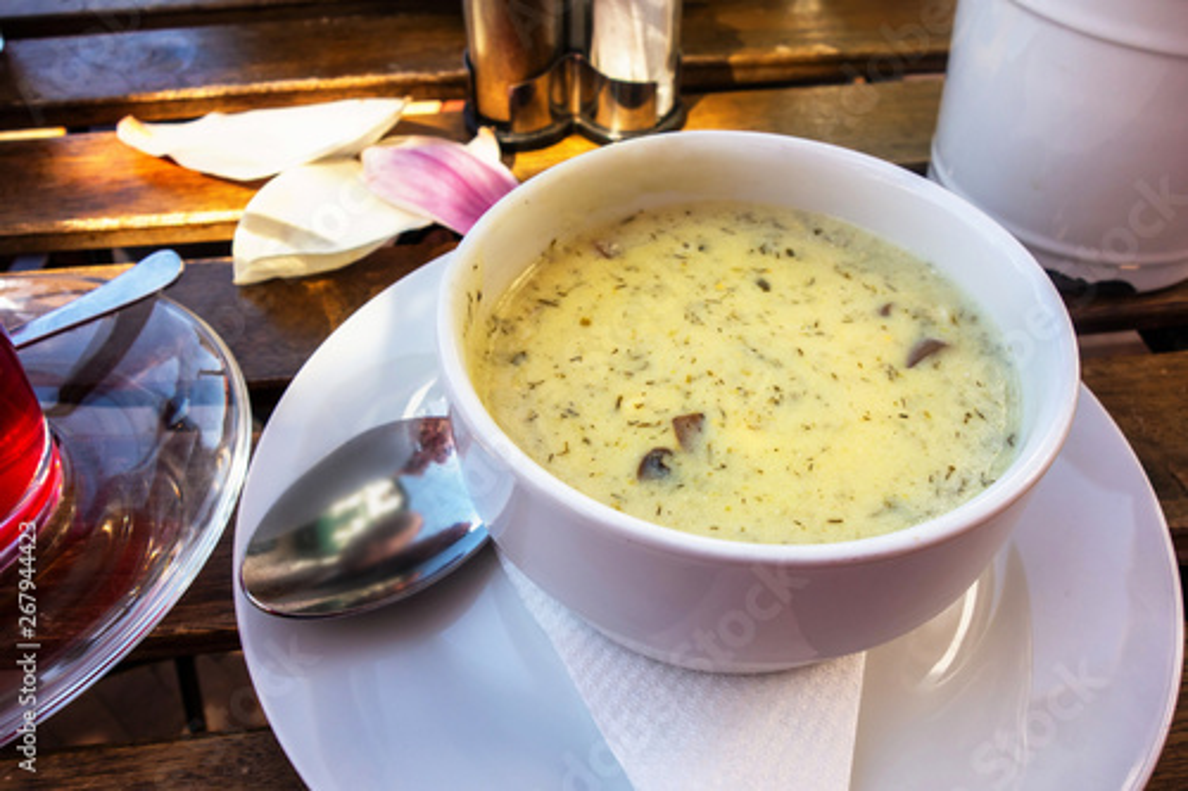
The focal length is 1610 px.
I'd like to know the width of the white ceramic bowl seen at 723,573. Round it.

It measures about 11 cm.

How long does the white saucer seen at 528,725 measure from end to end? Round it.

Around 18 cm long.

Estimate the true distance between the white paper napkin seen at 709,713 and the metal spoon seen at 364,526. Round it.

Somewhere around 8 cm.

